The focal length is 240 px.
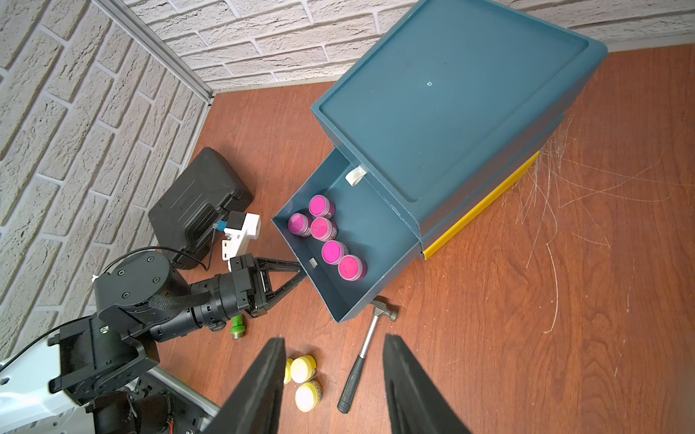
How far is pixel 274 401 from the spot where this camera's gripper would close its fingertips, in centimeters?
2.7

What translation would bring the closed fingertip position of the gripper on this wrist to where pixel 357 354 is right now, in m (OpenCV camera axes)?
(0.036, 0.166, 0.304)

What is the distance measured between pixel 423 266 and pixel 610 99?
36.6cm

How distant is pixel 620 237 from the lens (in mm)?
318

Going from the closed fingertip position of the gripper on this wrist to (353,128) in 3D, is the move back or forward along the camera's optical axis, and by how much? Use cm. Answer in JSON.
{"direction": "forward", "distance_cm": 16.5}

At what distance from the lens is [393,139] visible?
0.239m

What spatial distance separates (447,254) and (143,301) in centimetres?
40.0

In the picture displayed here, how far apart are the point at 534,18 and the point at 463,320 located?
1.117 ft

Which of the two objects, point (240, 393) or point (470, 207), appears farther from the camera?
point (470, 207)

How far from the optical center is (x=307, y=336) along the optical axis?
1.439 ft

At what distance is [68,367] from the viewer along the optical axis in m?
0.241

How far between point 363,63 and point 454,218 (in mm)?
197

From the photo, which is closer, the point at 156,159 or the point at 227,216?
the point at 227,216

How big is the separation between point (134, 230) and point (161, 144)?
0.247 meters

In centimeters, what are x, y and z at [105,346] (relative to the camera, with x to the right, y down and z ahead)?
(-23.6, 12.8, 24.9)

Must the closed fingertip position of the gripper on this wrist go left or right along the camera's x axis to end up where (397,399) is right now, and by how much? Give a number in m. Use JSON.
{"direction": "right", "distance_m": 0.020}

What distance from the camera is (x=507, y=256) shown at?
35.9cm

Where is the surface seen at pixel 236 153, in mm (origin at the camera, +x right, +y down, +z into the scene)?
(-260, -147, 642)

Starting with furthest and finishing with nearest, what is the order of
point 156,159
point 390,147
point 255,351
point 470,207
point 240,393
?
1. point 156,159
2. point 255,351
3. point 470,207
4. point 390,147
5. point 240,393

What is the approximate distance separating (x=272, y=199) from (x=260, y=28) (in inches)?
14.47

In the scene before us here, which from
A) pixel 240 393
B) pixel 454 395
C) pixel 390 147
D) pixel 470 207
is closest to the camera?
pixel 240 393

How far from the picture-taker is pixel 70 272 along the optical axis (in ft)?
1.902

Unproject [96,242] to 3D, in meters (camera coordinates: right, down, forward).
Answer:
(-0.605, 0.071, 0.618)

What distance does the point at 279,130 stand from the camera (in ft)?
1.994

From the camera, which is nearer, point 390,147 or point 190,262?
point 390,147

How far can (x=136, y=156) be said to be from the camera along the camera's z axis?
2.218ft

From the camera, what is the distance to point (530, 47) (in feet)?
0.699
